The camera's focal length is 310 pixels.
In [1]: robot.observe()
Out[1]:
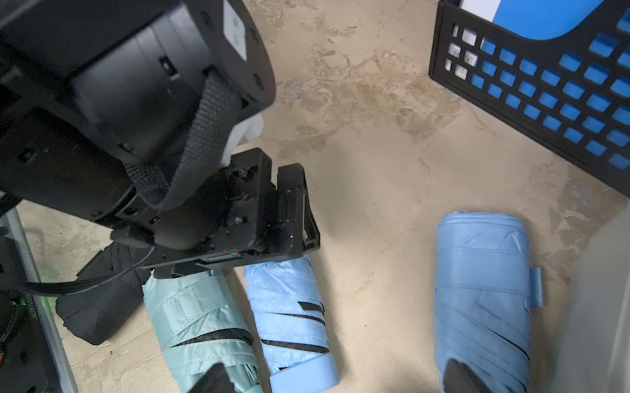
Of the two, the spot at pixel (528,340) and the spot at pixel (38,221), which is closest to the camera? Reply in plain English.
Between the spot at pixel (528,340) and the spot at pixel (38,221), the one that comes first in depth is the spot at pixel (528,340).
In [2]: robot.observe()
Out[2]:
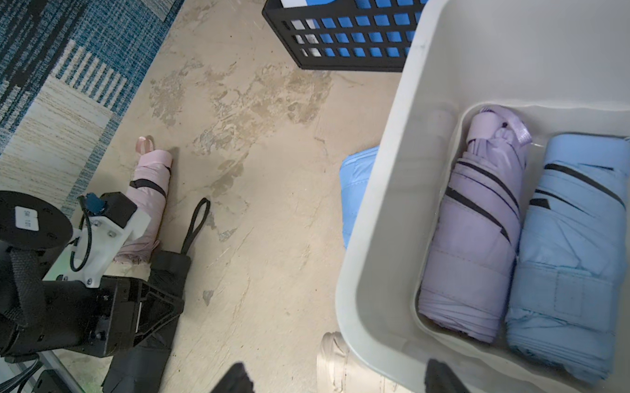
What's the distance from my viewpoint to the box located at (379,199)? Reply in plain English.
Along the camera's viewing axis, the box located at (379,199) is 16.3 cm out.
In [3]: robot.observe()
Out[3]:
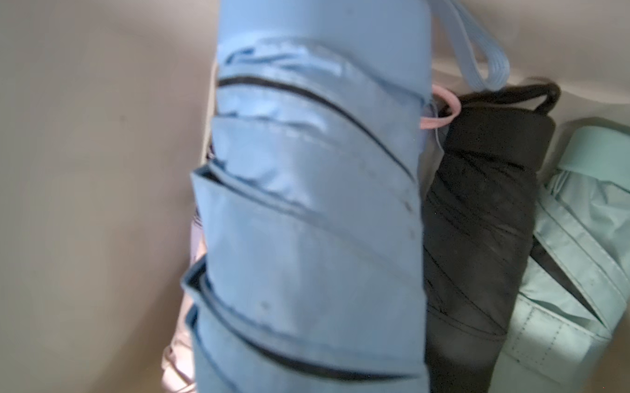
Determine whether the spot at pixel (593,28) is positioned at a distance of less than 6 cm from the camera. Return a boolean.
false
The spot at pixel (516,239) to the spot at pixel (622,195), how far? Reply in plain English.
Between the spot at pixel (516,239) and the spot at pixel (622,195), the distance is 6.3 cm.
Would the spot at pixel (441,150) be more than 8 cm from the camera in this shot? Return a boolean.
true
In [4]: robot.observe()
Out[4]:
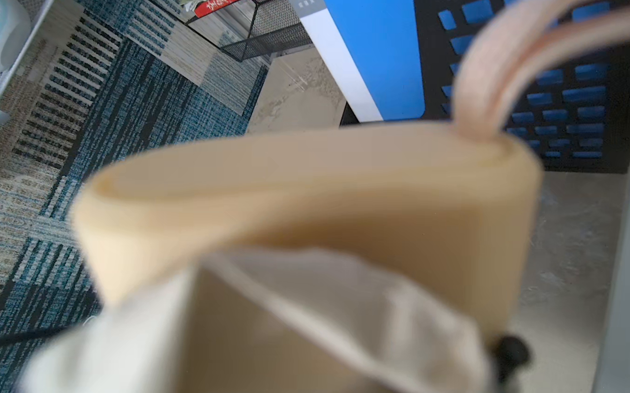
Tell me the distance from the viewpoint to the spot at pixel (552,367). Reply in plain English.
The range from the camera to the spot at pixel (552,367) is 23.5 cm.
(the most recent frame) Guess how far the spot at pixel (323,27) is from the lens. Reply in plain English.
The spot at pixel (323,27) sits 28.6 cm from the camera.
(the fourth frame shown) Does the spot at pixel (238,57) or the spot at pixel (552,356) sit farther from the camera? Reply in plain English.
Between the spot at pixel (238,57) and the spot at pixel (552,356), the one lying at greater depth is the spot at pixel (238,57).
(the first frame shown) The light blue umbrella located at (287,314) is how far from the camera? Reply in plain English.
The light blue umbrella located at (287,314) sits 26.0 cm from the camera.
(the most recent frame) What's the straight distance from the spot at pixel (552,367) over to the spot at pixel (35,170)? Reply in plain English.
In the real scene, the spot at pixel (552,367) and the spot at pixel (35,170) are separated by 72.1 cm, point to point.
